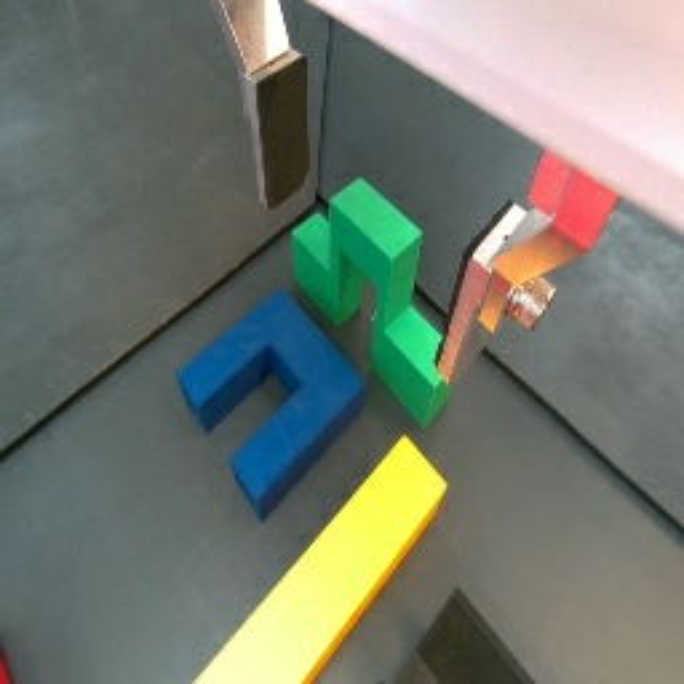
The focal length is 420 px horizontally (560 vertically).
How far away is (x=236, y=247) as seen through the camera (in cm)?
38.9

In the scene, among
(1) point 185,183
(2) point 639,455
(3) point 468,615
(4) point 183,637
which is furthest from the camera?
(1) point 185,183

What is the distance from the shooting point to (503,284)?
111 millimetres

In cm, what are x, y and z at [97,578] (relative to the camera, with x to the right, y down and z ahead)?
(-15.4, 11.4, 27.0)

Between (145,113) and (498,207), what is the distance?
11.72 inches

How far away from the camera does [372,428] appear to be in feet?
1.059

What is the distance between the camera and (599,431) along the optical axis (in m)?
0.308

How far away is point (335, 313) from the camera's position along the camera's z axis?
0.359 meters

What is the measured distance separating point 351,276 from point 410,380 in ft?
0.269

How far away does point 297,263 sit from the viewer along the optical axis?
14.73 inches

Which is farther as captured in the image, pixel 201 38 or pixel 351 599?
pixel 201 38

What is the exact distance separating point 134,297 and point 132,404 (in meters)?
0.067

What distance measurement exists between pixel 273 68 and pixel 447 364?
0.331 feet

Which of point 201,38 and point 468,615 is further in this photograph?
point 201,38

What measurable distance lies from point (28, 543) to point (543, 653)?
33.8cm

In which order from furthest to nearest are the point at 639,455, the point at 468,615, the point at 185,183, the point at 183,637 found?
the point at 185,183 > the point at 639,455 > the point at 183,637 > the point at 468,615

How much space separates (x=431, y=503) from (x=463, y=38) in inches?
8.80

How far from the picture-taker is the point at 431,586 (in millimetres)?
270

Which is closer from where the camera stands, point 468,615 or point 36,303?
point 468,615

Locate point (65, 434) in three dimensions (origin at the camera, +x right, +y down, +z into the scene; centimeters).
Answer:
(-20.6, 5.1, 31.8)

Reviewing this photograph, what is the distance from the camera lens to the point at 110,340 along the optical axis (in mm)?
337

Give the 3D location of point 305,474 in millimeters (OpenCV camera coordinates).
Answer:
(-20, 70, 303)

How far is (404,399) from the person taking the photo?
0.327 meters
